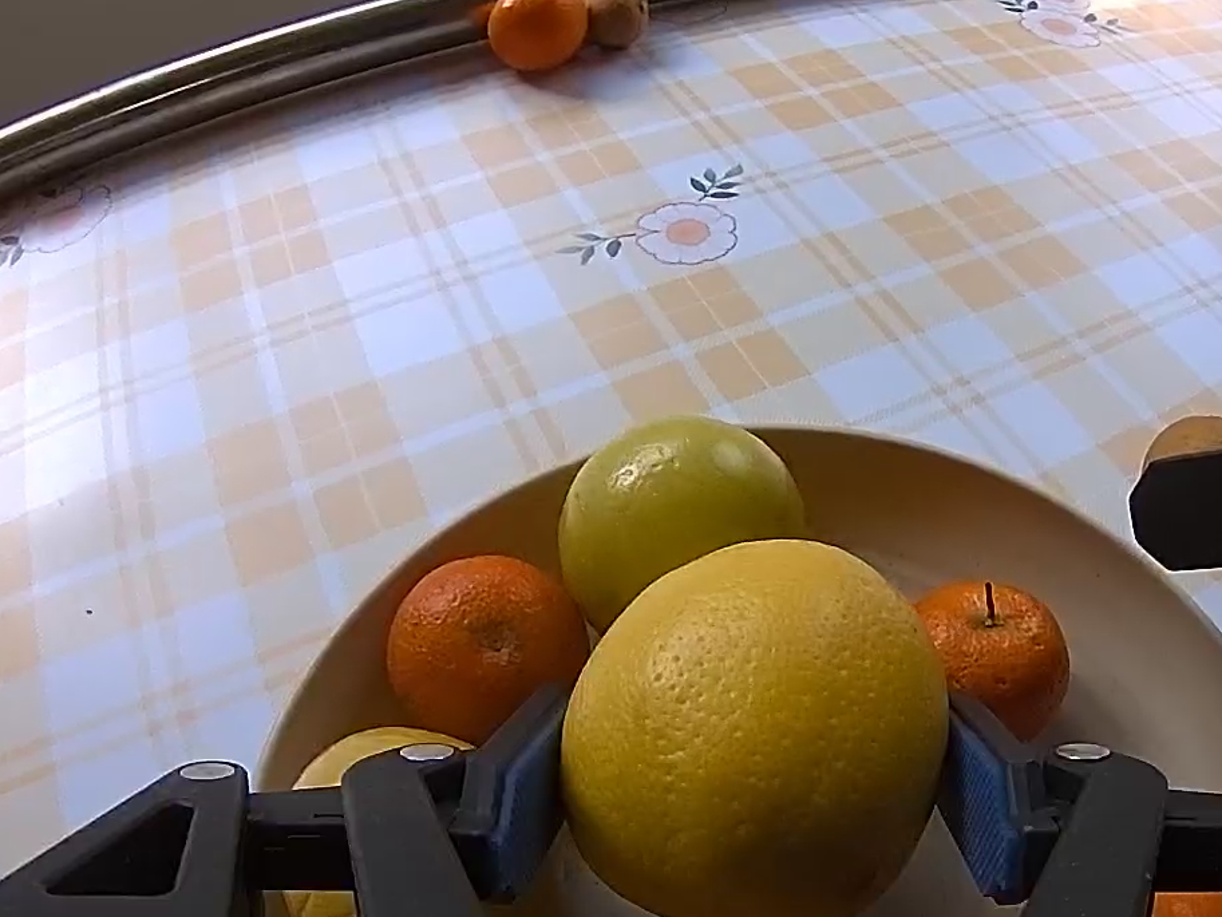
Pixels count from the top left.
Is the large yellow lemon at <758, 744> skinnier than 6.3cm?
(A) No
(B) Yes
(B)
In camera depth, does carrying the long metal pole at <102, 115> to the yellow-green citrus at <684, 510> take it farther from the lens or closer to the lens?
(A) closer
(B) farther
(A)
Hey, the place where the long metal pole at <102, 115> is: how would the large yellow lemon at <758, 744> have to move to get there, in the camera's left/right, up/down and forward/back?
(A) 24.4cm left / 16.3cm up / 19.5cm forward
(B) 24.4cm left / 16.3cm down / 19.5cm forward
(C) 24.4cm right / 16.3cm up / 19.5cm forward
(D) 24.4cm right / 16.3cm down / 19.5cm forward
(A)
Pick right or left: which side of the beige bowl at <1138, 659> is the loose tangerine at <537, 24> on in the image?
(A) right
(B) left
(B)
